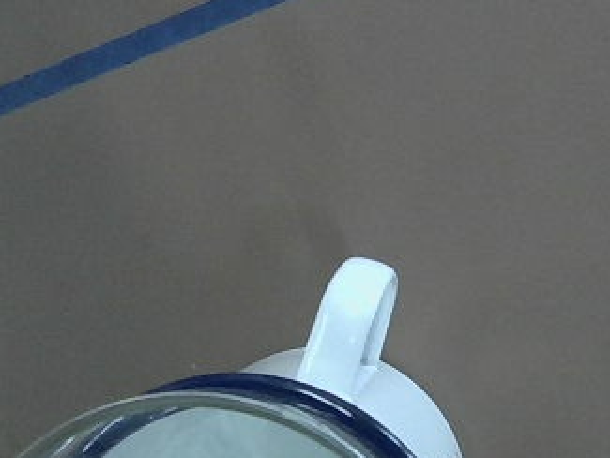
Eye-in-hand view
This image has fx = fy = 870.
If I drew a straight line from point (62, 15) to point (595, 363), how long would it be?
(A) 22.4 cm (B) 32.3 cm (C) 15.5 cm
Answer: A
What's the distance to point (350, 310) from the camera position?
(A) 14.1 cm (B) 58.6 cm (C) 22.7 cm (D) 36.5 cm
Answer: C
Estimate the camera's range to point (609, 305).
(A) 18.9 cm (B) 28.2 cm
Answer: B
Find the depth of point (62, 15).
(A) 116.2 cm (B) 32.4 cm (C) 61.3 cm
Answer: B
